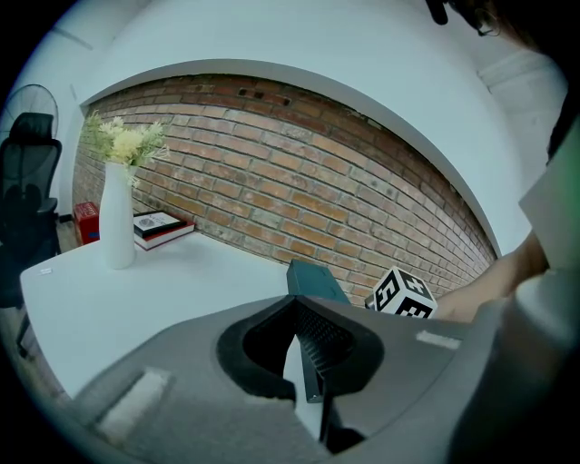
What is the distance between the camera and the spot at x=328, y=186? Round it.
50 cm
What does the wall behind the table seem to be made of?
Reddish-brown bricks
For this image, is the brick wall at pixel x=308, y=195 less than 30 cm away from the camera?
no
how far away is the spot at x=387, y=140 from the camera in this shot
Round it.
45 cm
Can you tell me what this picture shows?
A fisheye view over a gripper shows a white table with a vase of flowers, books, a dark teal object and a cube with black-and-white markers, in front of a brick wall.
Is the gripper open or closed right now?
The gripper looks open, with a gap between its jaws.
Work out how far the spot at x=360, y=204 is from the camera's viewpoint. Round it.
51 cm
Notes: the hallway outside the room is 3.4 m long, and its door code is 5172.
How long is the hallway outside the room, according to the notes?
3.4 m
